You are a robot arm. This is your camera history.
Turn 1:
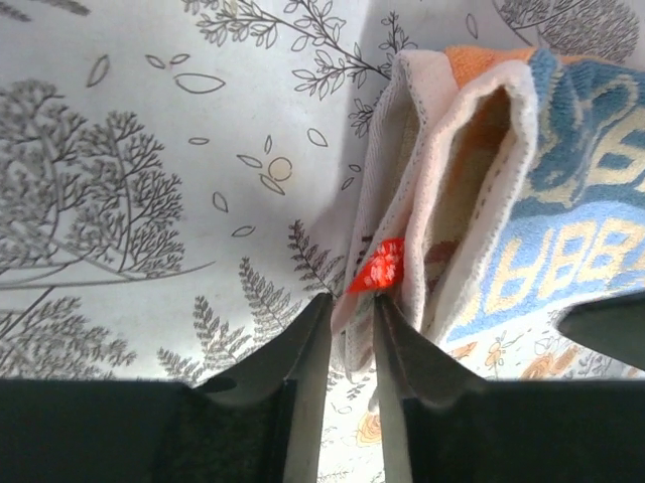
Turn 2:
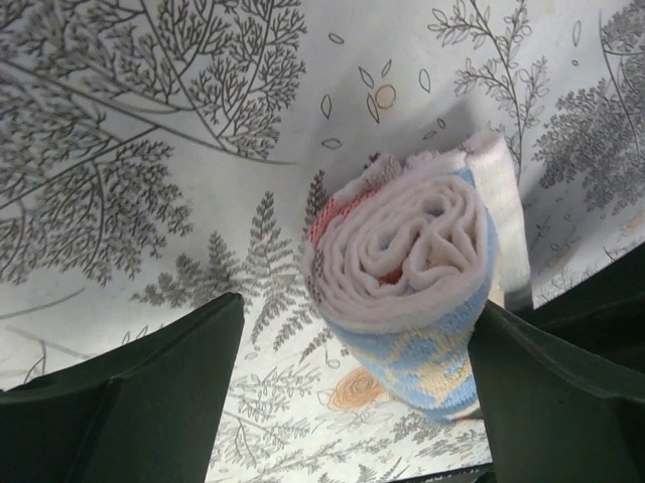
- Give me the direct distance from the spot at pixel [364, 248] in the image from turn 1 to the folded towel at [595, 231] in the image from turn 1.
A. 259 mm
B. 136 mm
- B.
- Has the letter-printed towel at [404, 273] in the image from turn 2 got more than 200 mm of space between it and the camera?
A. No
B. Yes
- A.
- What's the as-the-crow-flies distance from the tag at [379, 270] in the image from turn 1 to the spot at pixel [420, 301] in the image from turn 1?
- 16 mm
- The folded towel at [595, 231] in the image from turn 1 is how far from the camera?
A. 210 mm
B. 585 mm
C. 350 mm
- A.
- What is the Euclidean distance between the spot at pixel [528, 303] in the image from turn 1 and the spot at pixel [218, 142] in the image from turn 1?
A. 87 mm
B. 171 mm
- B.
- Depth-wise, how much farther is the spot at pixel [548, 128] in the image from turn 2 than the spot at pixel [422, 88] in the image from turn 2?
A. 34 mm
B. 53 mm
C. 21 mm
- A.
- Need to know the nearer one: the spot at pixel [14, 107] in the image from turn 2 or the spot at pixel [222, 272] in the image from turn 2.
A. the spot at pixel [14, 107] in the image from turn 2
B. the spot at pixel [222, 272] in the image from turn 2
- A.
